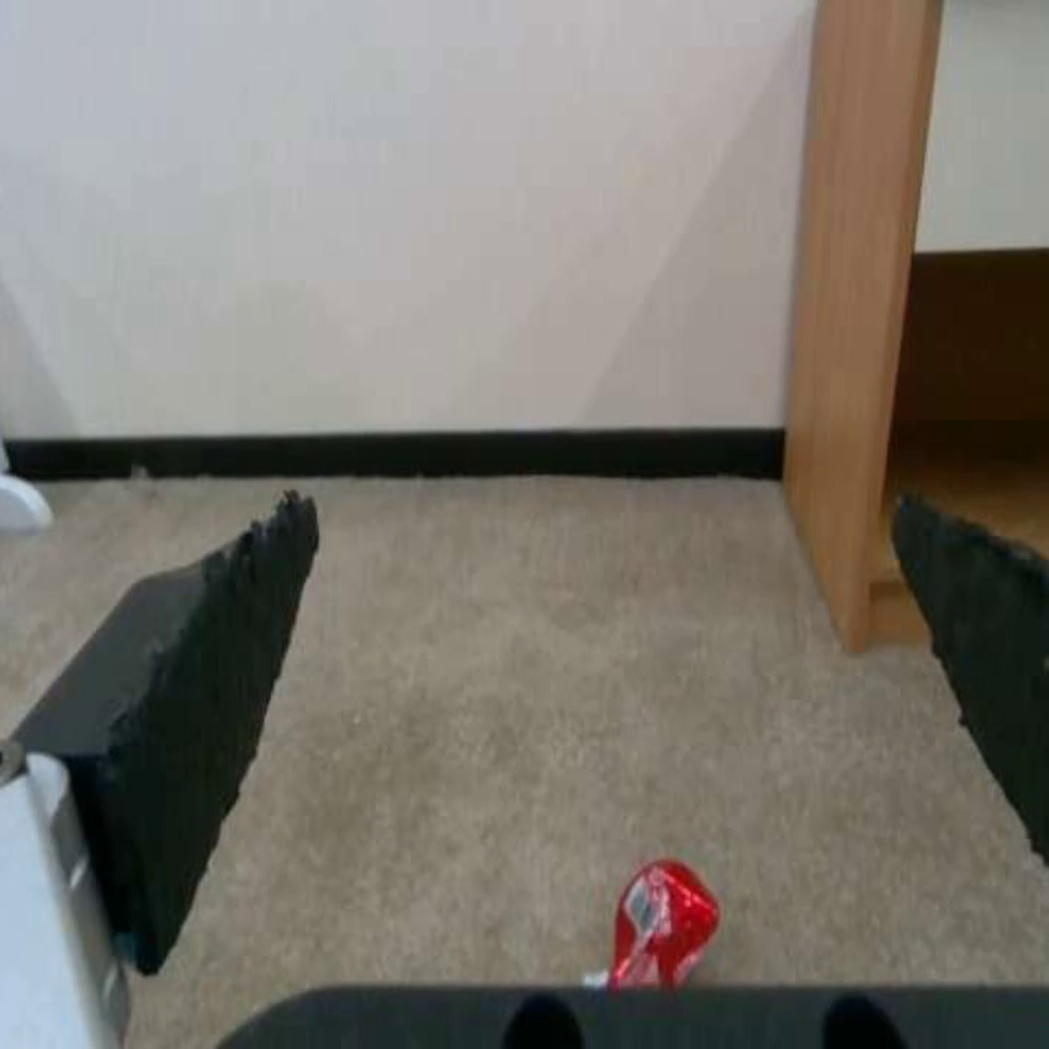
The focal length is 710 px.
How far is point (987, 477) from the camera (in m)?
0.751
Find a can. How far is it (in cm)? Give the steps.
Position in the image: (660, 920)
Opposite edges: (616, 916), (705, 950)
Size in pixels = √((705 - 616)² + (950 - 916)²) = 95 px
True size ≈ 5.7 cm
Distance = focal length · true size / size in pixels = 710 · 5.7 / 95 = 42.6 cm
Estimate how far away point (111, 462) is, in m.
1.034
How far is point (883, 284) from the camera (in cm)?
56.1
